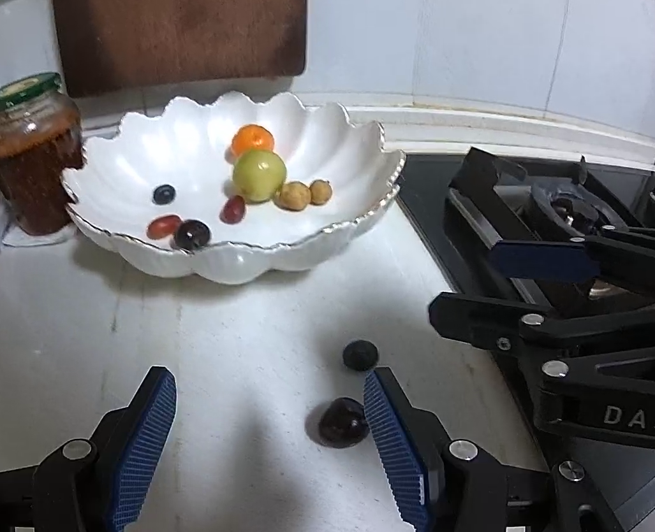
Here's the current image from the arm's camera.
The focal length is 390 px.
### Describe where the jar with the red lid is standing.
The jar's lid is actually green, and it stands on the counter at the left, beside the bowl.

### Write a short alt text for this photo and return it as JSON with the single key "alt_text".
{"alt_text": "Black gripper fingers over a white kitchen counter with a bowl of assorted fruit, next to a gas stove."}

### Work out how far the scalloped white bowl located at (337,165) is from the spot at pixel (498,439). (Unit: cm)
28.6 centimeters.

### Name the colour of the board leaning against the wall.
The board is dark brown.

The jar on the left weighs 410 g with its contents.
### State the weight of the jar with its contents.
410 g

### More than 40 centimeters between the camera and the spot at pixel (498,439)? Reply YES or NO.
NO.

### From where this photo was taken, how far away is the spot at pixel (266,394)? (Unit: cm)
22.2 centimeters.

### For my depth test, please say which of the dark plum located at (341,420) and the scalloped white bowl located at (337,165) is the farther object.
The scalloped white bowl.

